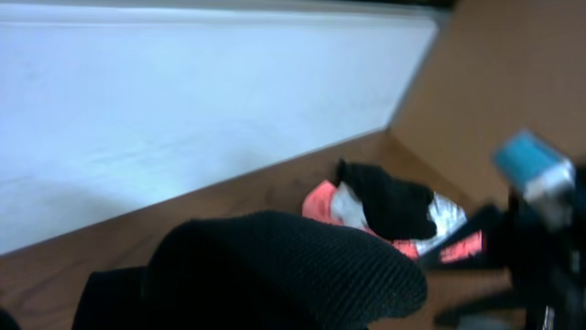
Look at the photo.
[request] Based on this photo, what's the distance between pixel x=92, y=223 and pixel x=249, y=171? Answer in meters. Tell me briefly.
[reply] The direct distance between pixel x=92, y=223 and pixel x=249, y=171 works out to 0.334 m.
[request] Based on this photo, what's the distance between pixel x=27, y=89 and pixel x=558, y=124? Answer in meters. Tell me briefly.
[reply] The direct distance between pixel x=27, y=89 and pixel x=558, y=124 works out to 0.993 m.
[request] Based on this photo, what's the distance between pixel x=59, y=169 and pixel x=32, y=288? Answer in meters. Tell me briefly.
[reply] The direct distance between pixel x=59, y=169 and pixel x=32, y=288 works out to 0.184 m.
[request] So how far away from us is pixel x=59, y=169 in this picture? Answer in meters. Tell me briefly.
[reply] From the lens, pixel x=59, y=169 is about 0.432 m away.
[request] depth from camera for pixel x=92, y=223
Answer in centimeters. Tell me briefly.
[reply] From the lens, pixel x=92, y=223 is about 53.0 cm away.
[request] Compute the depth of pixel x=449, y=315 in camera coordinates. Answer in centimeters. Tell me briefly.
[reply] The distance between the lens and pixel x=449, y=315 is 20.0 cm.
